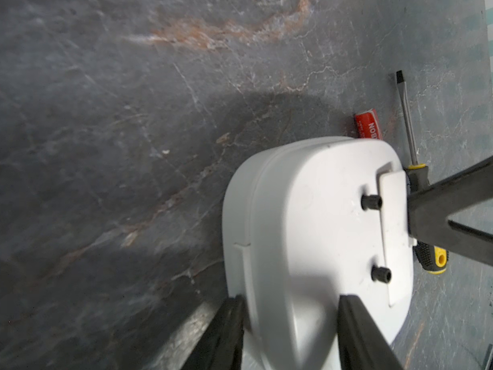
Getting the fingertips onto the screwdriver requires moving 100 millimetres right, 19 millimetres up and 154 millimetres forward.
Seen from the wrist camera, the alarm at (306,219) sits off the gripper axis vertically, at 31 millimetres up.
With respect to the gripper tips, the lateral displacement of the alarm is 7 millimetres right.
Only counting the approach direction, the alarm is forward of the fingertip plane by 10 millimetres.
